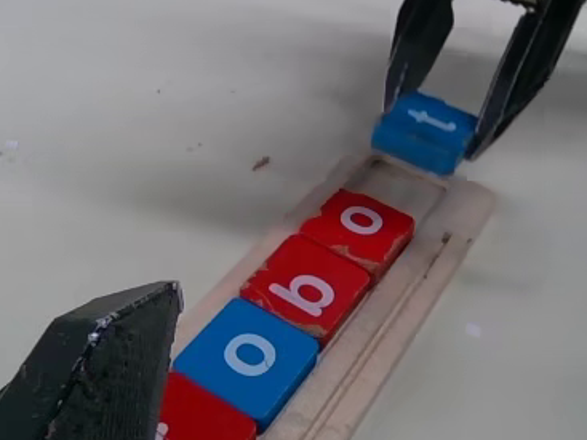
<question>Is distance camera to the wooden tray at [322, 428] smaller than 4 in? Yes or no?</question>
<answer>no</answer>
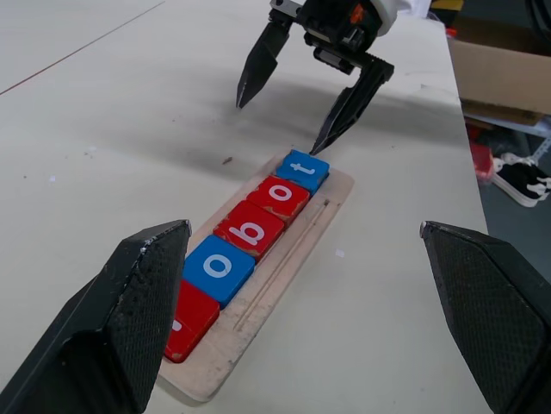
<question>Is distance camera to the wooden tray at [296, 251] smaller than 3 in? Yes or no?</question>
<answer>no</answer>
